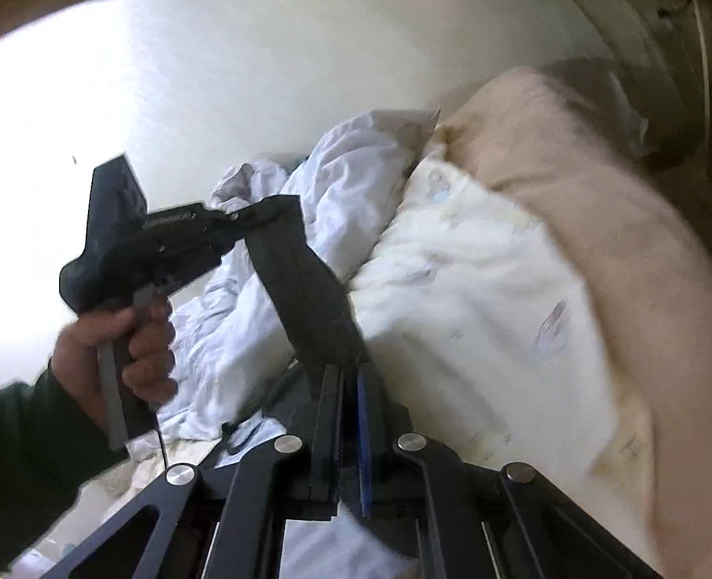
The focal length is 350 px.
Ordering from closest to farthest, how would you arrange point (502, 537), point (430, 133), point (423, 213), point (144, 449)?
point (502, 537) → point (423, 213) → point (430, 133) → point (144, 449)

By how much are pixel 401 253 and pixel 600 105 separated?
0.632m

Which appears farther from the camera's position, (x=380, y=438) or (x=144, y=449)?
(x=144, y=449)

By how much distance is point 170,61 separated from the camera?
0.795m

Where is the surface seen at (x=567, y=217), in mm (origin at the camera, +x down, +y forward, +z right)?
(-50, 210, 149)

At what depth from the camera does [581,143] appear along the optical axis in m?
0.247

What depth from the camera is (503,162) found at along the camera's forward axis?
0.322 metres

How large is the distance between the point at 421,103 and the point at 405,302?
0.599 meters

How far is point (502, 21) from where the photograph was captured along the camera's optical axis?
1.672 feet

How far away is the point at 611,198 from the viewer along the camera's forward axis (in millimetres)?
189

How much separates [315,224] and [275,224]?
36.0 centimetres

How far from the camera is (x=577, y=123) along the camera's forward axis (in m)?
0.280

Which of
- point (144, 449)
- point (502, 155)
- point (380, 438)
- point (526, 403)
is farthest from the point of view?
point (144, 449)

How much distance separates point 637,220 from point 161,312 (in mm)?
330

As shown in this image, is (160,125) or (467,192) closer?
(467,192)

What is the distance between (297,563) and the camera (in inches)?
8.38

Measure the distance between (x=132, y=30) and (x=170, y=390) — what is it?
46.50 inches

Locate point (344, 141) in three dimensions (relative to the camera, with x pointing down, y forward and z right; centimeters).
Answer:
(-23.9, 53.3, -1.7)

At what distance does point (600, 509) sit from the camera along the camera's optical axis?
9.2cm

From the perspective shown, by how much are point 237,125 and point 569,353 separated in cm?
104.2

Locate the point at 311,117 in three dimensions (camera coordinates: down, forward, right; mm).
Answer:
(-451, 838, -114)

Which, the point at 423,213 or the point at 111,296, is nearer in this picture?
the point at 111,296

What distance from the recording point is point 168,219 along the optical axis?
21.1cm
